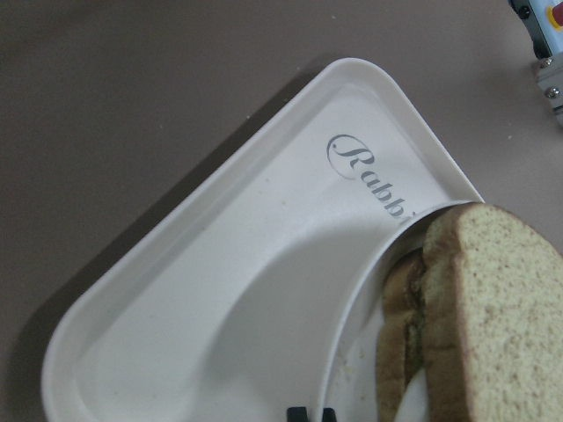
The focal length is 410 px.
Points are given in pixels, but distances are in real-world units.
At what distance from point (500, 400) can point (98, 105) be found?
18.7 centimetres

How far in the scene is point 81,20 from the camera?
16.5 centimetres

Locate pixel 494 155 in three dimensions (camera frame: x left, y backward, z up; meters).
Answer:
(-0.151, -0.290, 0.041)

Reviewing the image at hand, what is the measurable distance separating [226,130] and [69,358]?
0.111 m

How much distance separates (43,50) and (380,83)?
165 millimetres

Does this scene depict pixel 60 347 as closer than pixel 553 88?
Yes

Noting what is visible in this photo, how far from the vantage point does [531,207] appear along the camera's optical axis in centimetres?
30.1

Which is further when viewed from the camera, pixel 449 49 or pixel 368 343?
pixel 449 49

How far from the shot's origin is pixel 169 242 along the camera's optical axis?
16.0 centimetres

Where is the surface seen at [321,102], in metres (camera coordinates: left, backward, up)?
(-0.021, -0.214, 0.058)

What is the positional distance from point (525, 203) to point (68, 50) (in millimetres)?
300

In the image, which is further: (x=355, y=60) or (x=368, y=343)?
(x=355, y=60)

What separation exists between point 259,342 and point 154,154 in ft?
0.300

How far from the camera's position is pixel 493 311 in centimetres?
15.9

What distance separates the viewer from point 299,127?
0.674 ft

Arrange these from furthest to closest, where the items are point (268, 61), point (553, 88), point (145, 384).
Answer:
point (553, 88) > point (268, 61) > point (145, 384)

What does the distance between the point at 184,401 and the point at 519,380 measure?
0.127m

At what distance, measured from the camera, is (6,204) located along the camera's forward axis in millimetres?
141

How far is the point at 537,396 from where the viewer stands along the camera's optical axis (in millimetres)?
156

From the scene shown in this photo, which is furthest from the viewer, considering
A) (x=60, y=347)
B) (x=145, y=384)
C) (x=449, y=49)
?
(x=449, y=49)

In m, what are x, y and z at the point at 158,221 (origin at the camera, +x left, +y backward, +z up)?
(0.050, -0.166, -0.003)

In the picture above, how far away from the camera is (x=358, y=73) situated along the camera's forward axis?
0.733 feet

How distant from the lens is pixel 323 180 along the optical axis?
20.8 centimetres
